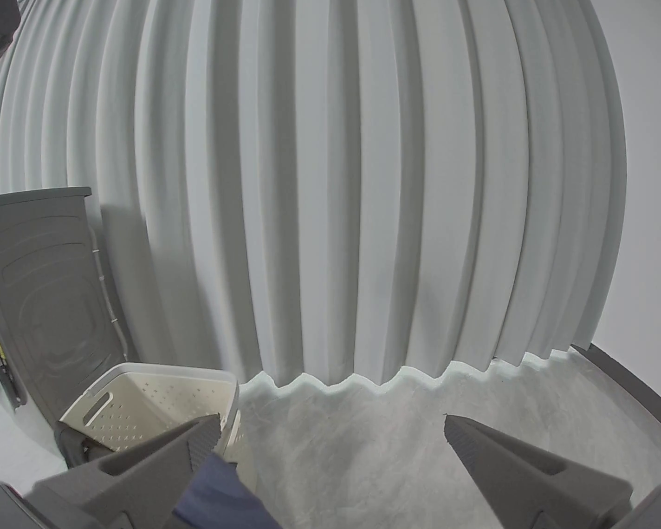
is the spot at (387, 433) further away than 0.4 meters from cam Yes
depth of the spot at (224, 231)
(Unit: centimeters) Roughly 74.5 centimeters
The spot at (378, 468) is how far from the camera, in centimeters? Roughly 53.0 centimeters
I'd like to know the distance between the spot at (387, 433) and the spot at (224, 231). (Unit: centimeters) Roughly 84.2 centimeters
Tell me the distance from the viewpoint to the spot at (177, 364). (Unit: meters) Roughly 0.860 meters
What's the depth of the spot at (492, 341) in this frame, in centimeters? Roughly 84.6 centimeters
